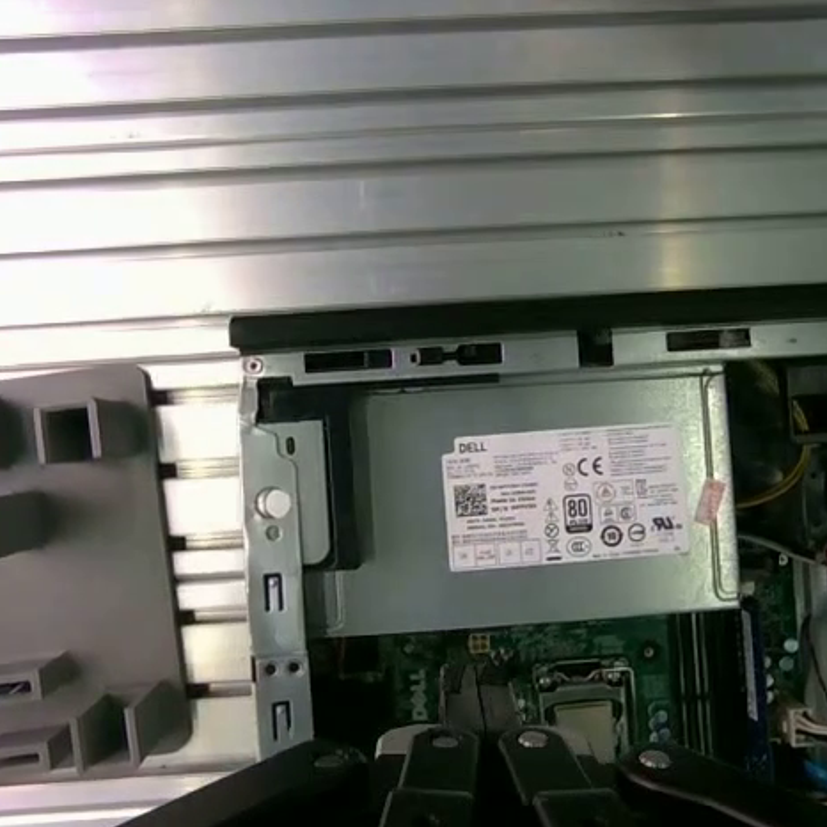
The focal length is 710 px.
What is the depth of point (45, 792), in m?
0.371
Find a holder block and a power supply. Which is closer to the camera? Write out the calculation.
Holder block: pixel (47, 588), depth ≈ 37.0 cm
Power supply: pixel (522, 517), depth ≈ 22.5 cm
Comparison: 22.5 < 37.0
Closer: power supply
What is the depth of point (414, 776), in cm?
9.7
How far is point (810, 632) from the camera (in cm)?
37.3
